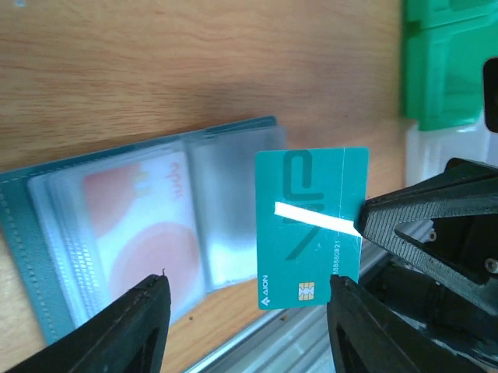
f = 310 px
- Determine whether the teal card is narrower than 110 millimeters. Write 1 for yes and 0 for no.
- 1
